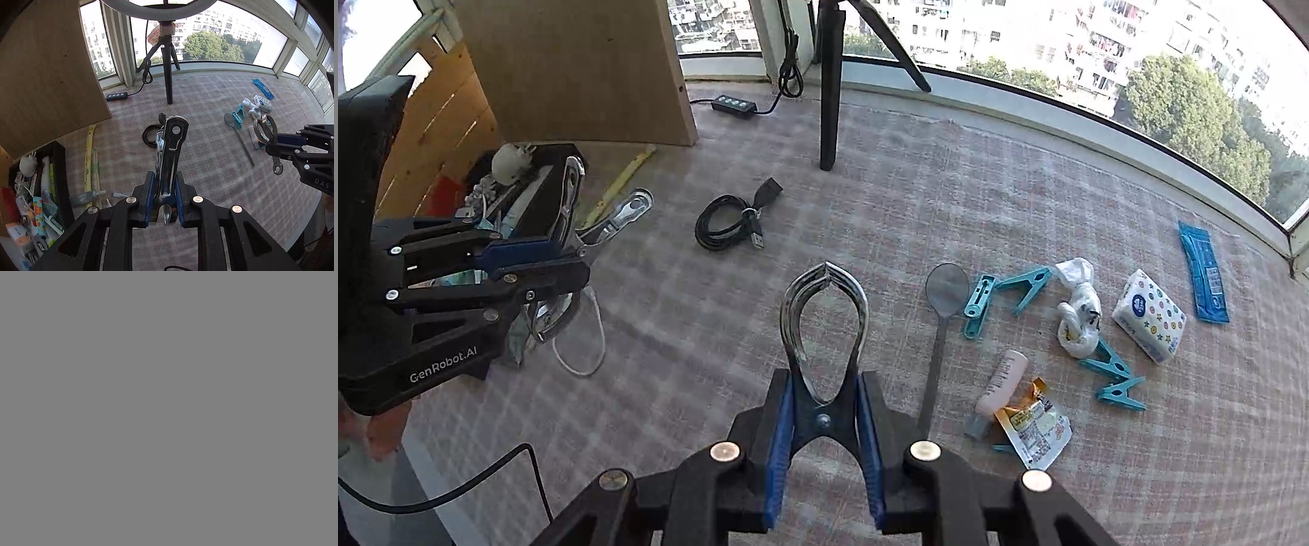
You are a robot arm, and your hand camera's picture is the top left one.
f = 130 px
Depth of pixel (64, 162) from the viewer in m?

0.269 m.

How far into the scene is pixel (256, 128), counting from the camera in m?

0.138 m.

Relative to the camera, is the long shiny steel clip at (170, 150) nearer than pixel (247, 140)?

Yep.

I want to know how far pixel (214, 139) is from the camera. Report lengths in m.

0.308 m.

distance camera pixel (239, 96)
Report lengths in m.

0.386 m.

Camera distance of pixel (91, 159) in m?

0.275 m.

